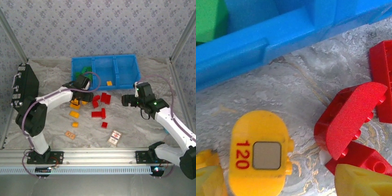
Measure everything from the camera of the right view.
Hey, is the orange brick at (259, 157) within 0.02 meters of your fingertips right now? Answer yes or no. No.
